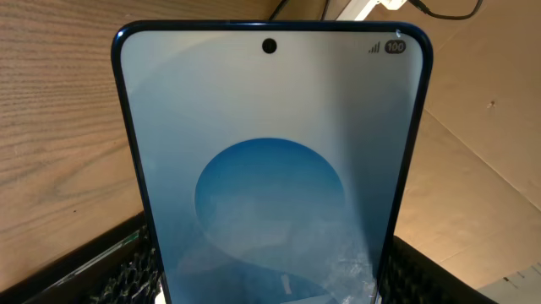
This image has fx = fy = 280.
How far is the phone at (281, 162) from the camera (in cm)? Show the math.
Real size ~ 7.3 cm
Opposite edges: (133, 162), (409, 162)
Size in pixels = 409 - 133 = 276 px
Distance = focal length * real size / size in pixels = 280 * 7.3 / 276 = 7.4 cm
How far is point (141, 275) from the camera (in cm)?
8.2
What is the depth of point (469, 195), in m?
0.785
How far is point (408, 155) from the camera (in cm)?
7.2
